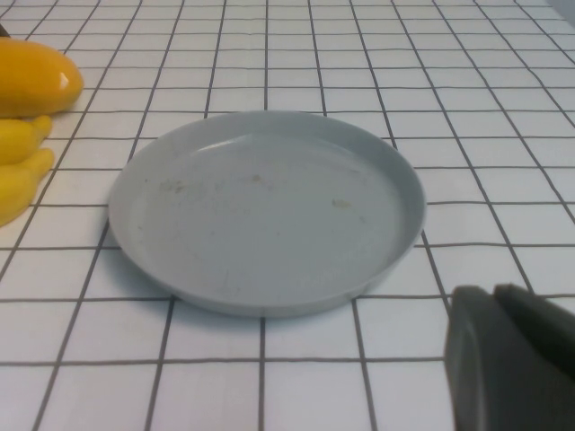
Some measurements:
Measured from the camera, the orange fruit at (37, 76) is 41.6 cm away.
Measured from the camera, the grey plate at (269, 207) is 35.8 cm away.
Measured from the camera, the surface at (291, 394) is 25.7 cm away.
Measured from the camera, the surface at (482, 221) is 35.4 cm away.
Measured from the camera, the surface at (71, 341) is 27.9 cm away.
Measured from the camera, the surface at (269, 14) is 62.1 cm away.
